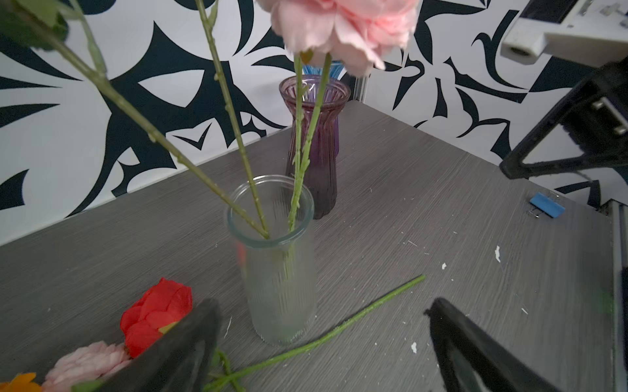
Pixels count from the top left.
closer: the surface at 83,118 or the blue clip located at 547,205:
the surface at 83,118
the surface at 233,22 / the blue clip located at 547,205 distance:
0.75 metres
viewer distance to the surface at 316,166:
0.34 metres
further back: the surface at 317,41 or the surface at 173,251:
the surface at 173,251
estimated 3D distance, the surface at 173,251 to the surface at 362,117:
0.61 metres
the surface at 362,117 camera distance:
0.72 metres
